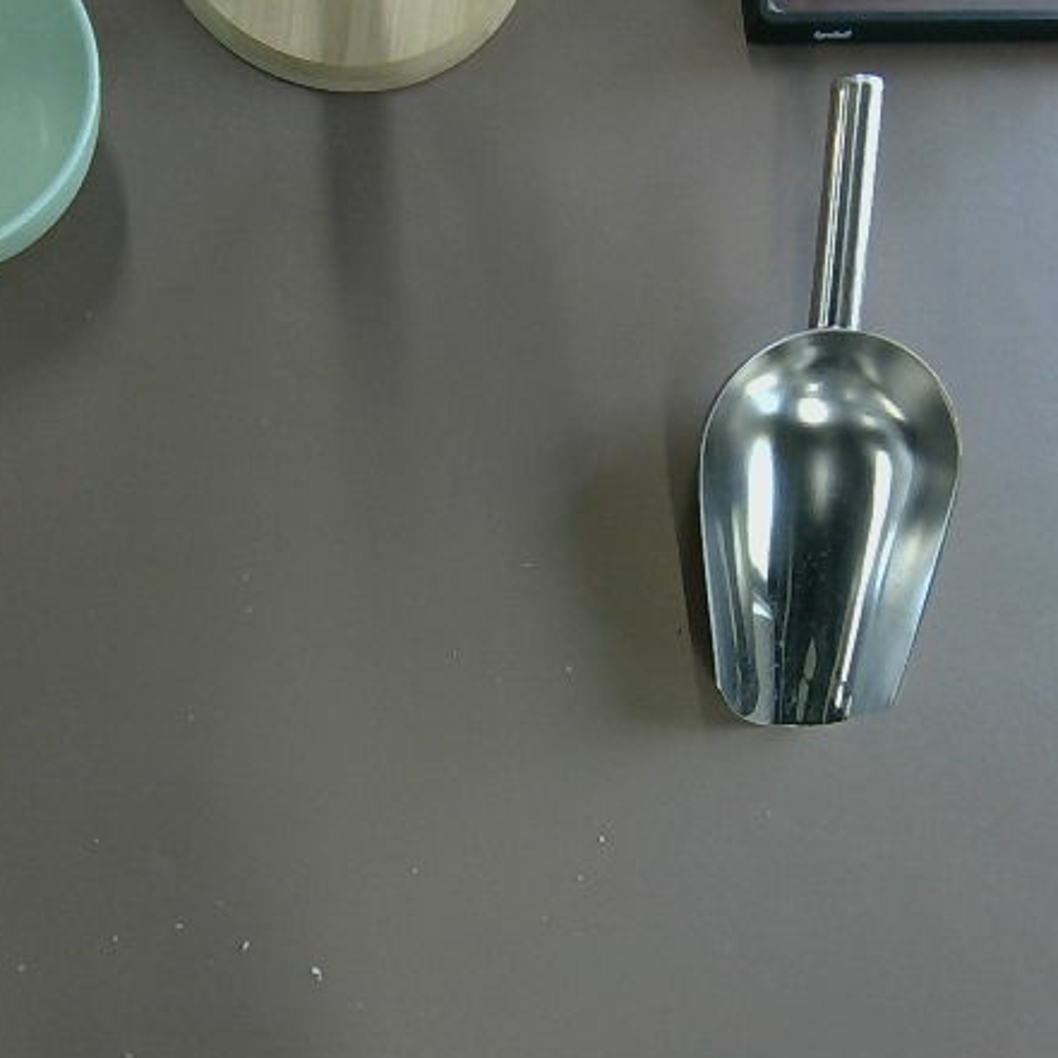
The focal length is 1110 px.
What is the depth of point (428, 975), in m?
0.402
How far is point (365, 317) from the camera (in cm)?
43.0
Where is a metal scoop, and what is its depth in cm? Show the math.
Pixel: (831, 447)
Endpoints: (828, 135), (828, 720)
Size in pixels = 720 - 135 = 585 px
Physical size ≈ 21.6 cm
Distance from the camera = focal length * physical size / size in pixels = 1110 * 21.6 / 585 = 41.0 cm
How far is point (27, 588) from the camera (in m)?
0.404
